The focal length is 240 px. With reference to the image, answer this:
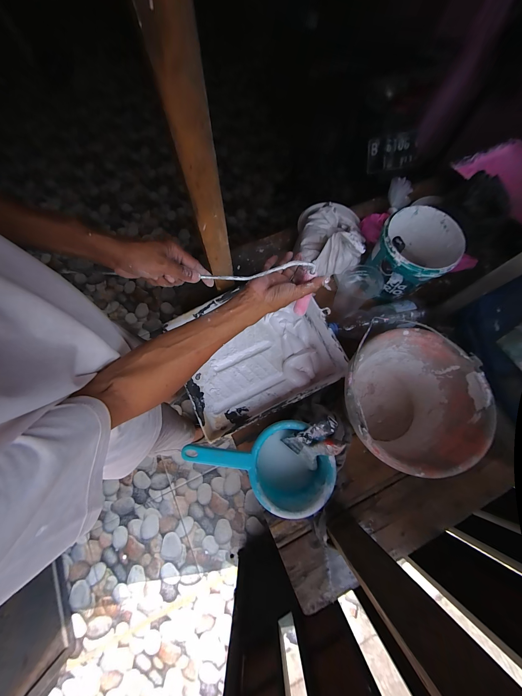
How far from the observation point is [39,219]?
28.4 centimetres

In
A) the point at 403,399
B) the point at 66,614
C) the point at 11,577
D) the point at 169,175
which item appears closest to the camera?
the point at 11,577

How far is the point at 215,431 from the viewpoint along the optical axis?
52.7 centimetres

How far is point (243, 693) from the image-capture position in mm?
560

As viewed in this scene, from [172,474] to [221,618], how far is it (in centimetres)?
63.6

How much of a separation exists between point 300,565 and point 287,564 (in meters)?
0.027

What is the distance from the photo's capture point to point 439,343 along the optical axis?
17.53 inches

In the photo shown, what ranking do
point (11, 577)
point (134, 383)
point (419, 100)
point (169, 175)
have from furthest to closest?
point (169, 175)
point (419, 100)
point (134, 383)
point (11, 577)

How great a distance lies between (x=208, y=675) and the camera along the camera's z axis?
3.380 ft

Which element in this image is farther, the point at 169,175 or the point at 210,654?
the point at 169,175

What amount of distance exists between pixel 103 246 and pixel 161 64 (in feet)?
0.620

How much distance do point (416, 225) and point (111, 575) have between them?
1.720 m

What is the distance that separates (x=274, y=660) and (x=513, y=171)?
1618 mm

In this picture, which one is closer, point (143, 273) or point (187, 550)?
point (143, 273)

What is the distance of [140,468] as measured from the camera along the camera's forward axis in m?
1.173

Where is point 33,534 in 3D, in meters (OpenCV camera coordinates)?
(-0.182, 0.149, 0.193)

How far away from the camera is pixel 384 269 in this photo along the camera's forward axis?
21.72 inches

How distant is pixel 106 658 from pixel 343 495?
4.506ft

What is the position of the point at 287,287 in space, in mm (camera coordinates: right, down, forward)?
(42, -95, 375)

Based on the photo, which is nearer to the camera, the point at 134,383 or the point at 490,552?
the point at 134,383

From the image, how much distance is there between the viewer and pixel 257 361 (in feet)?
1.869

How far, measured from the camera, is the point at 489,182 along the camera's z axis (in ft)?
1.922

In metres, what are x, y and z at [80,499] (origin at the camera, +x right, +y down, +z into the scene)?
(-0.176, 0.148, 0.234)
